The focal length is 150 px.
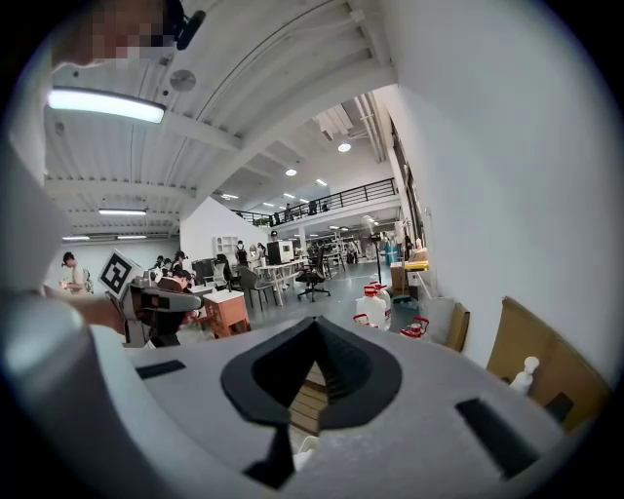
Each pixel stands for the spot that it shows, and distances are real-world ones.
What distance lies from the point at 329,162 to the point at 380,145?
94.17 inches

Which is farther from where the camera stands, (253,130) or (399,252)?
(399,252)

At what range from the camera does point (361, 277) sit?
414.3 cm

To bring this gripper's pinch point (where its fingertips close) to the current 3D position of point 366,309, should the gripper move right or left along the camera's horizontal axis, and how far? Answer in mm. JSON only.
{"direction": "right", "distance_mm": 513}

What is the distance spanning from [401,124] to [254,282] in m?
3.29

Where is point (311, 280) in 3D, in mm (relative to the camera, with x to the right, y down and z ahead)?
(-22, 717, 2850)

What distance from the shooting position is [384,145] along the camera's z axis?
489.1cm

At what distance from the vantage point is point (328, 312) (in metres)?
2.15

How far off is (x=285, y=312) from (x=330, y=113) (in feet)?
18.51

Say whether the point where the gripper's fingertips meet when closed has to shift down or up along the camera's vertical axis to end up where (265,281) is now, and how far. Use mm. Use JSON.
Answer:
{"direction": "down", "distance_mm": 701}

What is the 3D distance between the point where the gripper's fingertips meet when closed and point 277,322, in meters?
2.27

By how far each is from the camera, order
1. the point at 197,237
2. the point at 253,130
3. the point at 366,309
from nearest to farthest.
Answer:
1. the point at 366,309
2. the point at 253,130
3. the point at 197,237

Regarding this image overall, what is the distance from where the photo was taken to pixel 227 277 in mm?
3638

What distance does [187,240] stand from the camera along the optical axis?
12.746 feet

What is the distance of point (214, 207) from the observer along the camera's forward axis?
5.03 m

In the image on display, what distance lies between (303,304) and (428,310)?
6.918 feet

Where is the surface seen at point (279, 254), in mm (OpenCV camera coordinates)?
(-685, 221, 2958)

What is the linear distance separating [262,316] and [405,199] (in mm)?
5723

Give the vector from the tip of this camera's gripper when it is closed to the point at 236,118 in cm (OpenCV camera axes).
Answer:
(-92.2, -158.9, 122.6)

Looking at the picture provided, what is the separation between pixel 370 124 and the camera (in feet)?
12.69

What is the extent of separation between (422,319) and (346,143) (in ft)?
20.95

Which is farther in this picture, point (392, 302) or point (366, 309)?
point (392, 302)

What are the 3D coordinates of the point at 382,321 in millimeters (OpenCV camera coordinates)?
(655, 722, 1200)

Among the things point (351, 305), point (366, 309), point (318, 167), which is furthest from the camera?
point (318, 167)

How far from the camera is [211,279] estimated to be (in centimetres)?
349.1

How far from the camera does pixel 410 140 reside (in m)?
1.34

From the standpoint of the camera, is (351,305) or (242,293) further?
(351,305)
